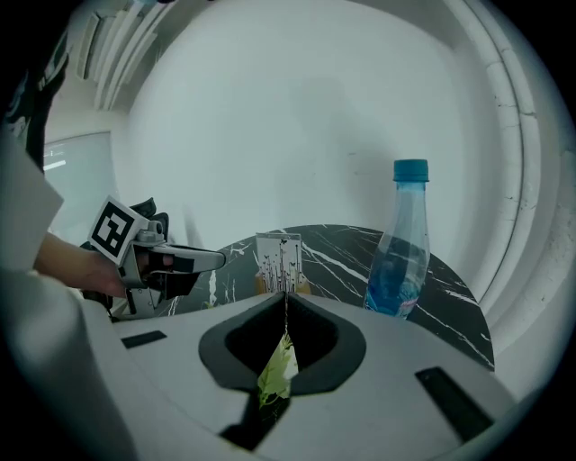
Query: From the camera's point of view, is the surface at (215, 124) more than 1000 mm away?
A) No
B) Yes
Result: A
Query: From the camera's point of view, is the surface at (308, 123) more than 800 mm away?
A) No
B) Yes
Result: A
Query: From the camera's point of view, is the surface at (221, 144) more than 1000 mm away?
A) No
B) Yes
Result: A
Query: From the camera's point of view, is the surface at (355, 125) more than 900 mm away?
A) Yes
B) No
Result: B
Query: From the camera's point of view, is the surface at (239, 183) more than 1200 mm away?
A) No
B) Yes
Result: A
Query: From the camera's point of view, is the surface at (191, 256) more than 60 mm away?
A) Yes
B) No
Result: A
